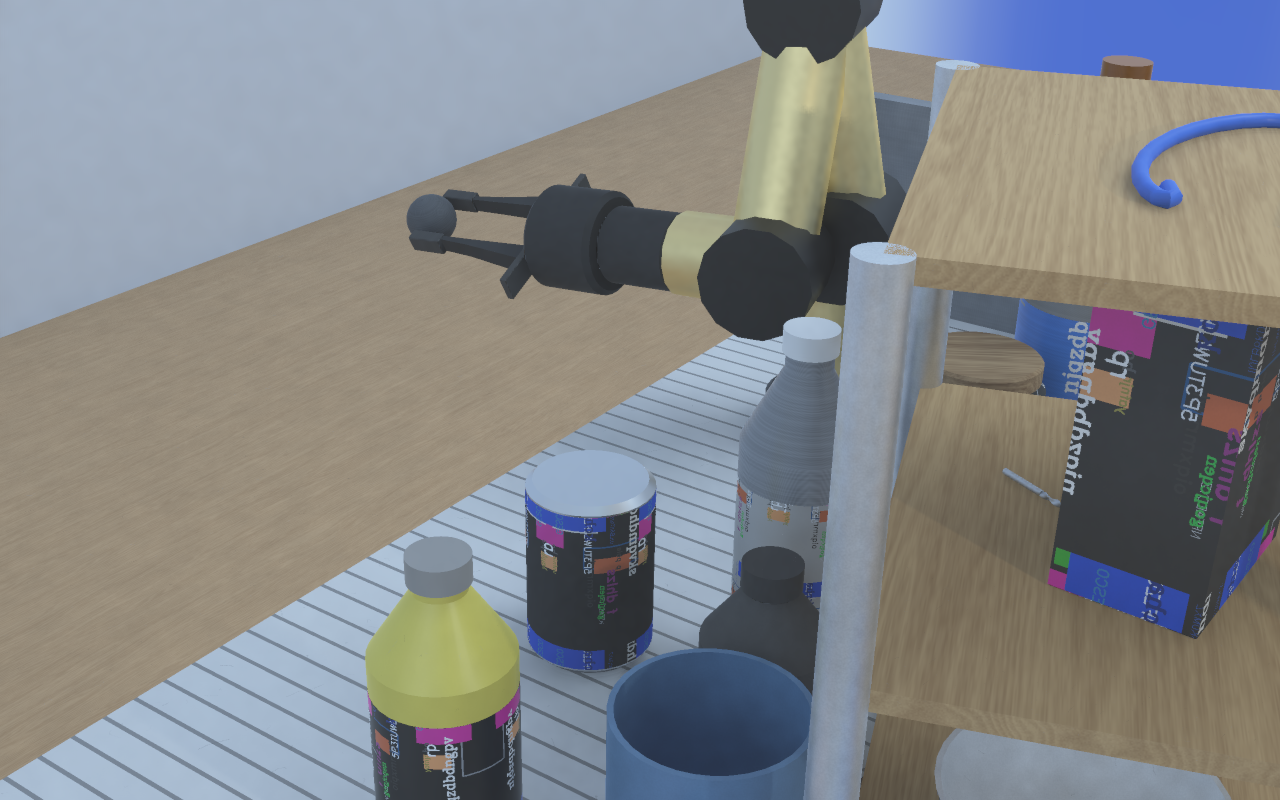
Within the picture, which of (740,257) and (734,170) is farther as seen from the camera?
(734,170)

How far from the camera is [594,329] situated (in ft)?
9.971

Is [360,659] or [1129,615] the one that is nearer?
[1129,615]

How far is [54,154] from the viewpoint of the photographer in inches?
115.87

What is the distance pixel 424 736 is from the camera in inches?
25.29

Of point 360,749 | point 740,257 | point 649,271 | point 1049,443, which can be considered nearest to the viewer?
point 1049,443

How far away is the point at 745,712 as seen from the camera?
686 mm

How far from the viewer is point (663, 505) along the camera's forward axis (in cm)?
102.1

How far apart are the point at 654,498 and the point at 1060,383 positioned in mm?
301

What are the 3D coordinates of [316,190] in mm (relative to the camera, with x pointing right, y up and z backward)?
(-792, 513, -3598)

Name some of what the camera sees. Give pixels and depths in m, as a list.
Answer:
- can (590, 560): 0.807 m
- box (1170, 466): 0.556 m

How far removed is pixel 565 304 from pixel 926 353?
2.417 metres

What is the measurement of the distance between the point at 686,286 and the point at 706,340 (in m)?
1.974

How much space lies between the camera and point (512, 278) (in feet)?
3.545

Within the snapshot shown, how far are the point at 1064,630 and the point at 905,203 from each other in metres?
0.186

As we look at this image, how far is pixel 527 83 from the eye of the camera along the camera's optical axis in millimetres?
4215

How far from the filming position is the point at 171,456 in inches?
98.65

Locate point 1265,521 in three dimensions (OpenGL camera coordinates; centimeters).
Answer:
(26.3, -5.1, -61.7)
